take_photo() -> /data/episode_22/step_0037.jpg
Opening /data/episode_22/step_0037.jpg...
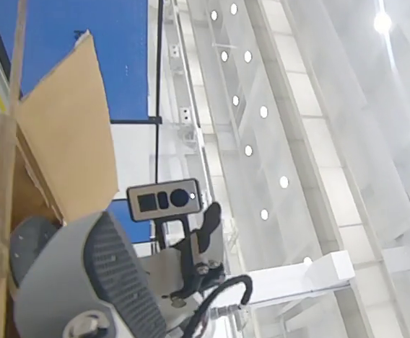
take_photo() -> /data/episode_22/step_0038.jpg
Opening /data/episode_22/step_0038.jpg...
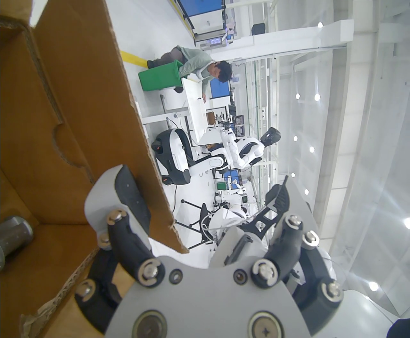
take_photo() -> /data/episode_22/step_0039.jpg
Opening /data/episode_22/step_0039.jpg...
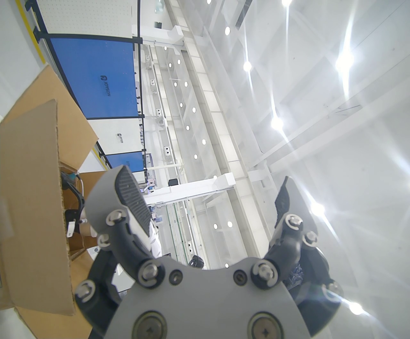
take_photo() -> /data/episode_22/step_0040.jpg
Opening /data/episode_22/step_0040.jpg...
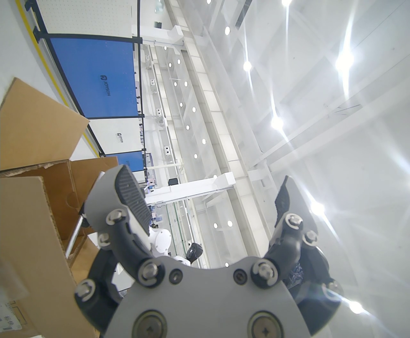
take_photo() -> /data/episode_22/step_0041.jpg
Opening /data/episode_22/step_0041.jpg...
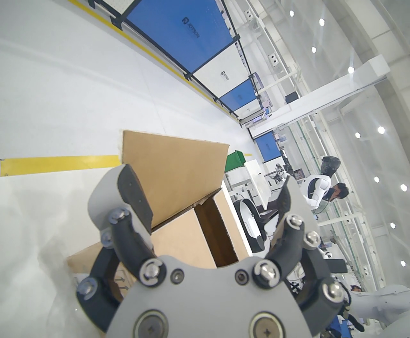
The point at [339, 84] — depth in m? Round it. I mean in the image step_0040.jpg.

4.2 m

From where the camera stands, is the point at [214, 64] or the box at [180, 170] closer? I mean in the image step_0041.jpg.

the box at [180, 170]

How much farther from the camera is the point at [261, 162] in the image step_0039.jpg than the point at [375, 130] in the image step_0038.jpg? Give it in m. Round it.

3.5 m

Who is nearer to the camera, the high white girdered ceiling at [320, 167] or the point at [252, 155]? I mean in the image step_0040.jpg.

the high white girdered ceiling at [320, 167]

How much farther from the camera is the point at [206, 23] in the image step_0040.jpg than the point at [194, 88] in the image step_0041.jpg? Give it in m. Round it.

6.1 m

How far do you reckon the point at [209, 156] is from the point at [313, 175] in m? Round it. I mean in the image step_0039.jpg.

5.8 m

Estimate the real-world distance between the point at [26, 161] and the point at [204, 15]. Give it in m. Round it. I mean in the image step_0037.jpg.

10.1 m

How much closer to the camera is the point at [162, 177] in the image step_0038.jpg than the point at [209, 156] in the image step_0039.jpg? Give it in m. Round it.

7.8 m

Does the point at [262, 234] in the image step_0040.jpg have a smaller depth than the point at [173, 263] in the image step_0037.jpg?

nope

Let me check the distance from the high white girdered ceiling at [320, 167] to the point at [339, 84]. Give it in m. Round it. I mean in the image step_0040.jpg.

2.6 m

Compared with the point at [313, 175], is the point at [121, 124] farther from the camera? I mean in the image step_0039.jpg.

nope

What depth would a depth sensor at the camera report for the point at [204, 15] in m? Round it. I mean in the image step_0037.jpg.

9.7 m

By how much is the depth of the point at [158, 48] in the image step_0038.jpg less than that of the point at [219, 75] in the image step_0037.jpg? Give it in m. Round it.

6.9 m

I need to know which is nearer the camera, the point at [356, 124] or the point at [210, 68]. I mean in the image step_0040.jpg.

the point at [356, 124]

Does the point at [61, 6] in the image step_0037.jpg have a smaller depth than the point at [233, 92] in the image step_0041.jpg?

yep

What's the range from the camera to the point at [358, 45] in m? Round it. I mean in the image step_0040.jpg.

3.5 m

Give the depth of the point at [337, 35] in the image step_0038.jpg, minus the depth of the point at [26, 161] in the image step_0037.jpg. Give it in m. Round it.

4.3 m

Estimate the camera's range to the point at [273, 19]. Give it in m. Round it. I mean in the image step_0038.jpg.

5.8 m

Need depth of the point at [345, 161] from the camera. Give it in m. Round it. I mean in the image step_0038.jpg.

5.3 m

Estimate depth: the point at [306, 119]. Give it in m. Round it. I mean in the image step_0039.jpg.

5.3 m

